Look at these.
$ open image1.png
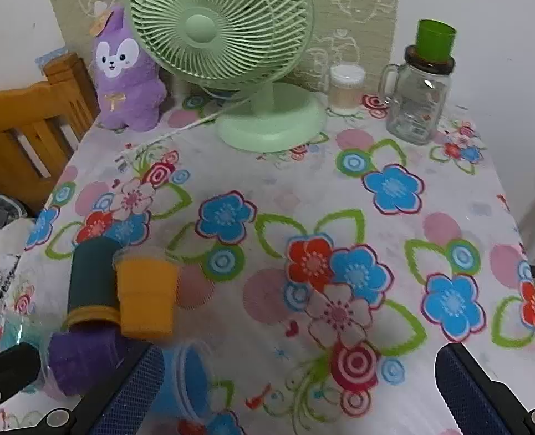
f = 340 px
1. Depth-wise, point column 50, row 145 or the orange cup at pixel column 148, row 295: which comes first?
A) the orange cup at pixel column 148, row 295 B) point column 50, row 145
A)
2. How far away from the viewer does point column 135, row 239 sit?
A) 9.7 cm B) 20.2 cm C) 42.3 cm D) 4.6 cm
C)
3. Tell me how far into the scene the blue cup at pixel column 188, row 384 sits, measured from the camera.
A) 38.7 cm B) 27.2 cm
B)
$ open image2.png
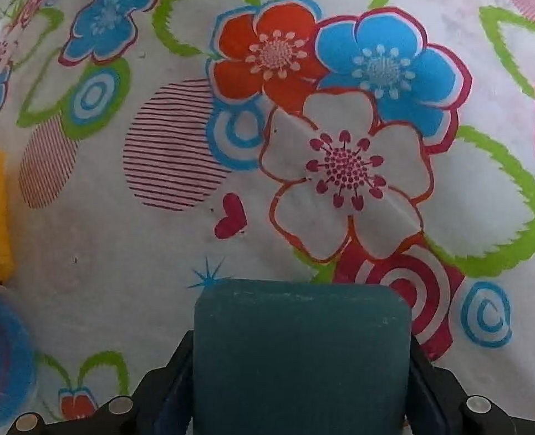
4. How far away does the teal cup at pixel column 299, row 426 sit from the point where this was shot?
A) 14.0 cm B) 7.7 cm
B)
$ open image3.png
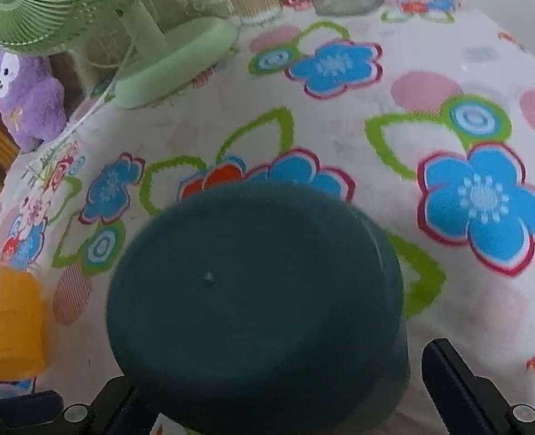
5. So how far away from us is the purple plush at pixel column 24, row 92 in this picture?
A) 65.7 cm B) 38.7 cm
B)
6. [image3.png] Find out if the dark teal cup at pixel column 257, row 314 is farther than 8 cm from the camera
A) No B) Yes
A)
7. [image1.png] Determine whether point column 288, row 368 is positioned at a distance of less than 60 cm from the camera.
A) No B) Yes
B)
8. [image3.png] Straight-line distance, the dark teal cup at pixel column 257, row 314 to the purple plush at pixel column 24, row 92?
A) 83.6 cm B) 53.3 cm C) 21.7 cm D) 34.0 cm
B)
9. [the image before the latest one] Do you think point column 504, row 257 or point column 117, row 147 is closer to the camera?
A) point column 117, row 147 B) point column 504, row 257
B)
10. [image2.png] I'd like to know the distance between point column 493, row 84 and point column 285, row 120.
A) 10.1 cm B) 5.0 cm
A)
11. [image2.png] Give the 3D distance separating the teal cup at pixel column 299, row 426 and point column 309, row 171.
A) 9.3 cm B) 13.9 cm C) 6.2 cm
A)
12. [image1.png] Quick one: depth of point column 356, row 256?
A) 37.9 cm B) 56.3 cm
A)
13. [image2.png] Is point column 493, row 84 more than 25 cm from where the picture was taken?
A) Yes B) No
B)
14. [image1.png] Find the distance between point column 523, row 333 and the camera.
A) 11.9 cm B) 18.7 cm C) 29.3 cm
C)
